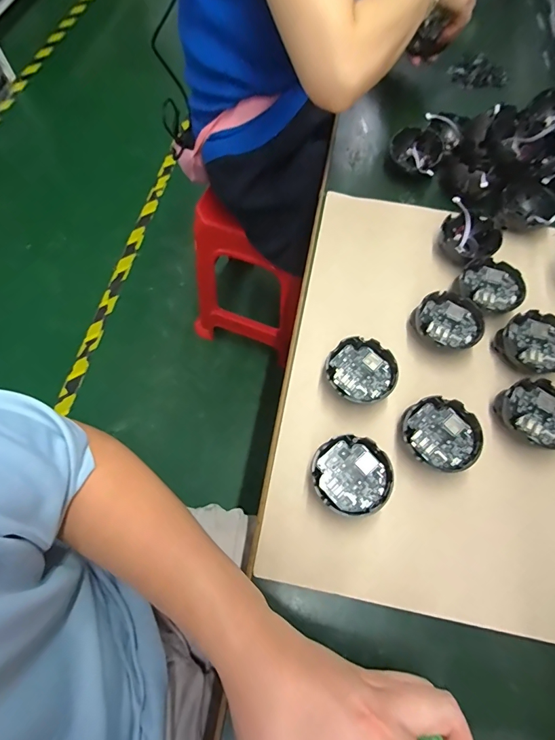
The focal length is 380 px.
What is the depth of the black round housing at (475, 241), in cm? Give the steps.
Edge pixels: (437, 237), (502, 237)
Real size ~ 7.9 cm
Apparent size = 502 - 437 = 65 px
Depth = focal length * real size / apparent size = 380 * 7.9 / 65 = 46.2 cm
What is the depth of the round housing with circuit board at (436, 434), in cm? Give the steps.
Edge pixels: (399, 432), (482, 432)
Real size ~ 8.1 cm
Apparent size = 482 - 399 = 83 px
Depth = focal length * real size / apparent size = 380 * 8.1 / 83 = 37.1 cm
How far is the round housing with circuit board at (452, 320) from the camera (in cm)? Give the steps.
Edge pixels: (409, 320), (484, 320)
Real size ~ 8.4 cm
Apparent size = 484 - 409 = 75 px
Depth = focal length * real size / apparent size = 380 * 8.4 / 75 = 42.6 cm
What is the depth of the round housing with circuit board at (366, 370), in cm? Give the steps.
Edge pixels: (324, 370), (398, 370)
Real size ~ 7.8 cm
Apparent size = 398 - 324 = 74 px
Depth = focal length * real size / apparent size = 380 * 7.8 / 74 = 40.1 cm
